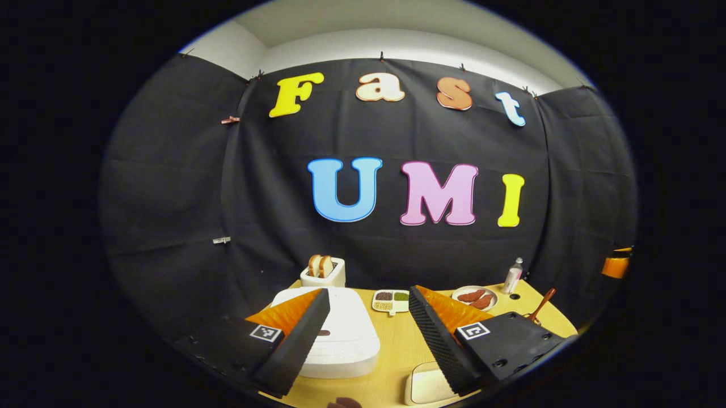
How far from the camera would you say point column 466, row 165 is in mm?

approx. 682mm

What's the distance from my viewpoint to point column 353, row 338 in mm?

approx. 286mm

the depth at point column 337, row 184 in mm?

approx. 760mm

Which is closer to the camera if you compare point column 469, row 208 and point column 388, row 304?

point column 388, row 304

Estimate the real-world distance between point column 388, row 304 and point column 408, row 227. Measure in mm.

approx. 374mm

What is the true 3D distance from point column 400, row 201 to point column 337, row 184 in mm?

approx. 278mm

